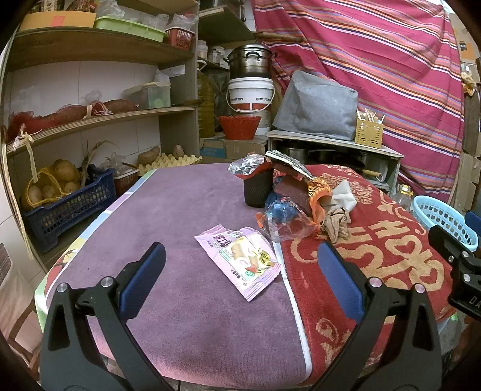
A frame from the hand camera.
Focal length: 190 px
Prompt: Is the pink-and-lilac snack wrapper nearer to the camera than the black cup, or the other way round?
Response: the pink-and-lilac snack wrapper

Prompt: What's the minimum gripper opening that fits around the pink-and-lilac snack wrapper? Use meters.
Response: 0.066 m

